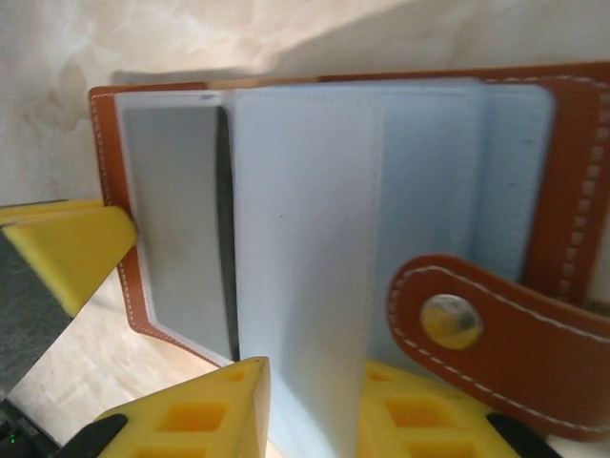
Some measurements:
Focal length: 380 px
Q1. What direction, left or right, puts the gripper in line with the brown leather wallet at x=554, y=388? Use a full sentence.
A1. The lateral correction needed for the brown leather wallet at x=554, y=388 is to the right.

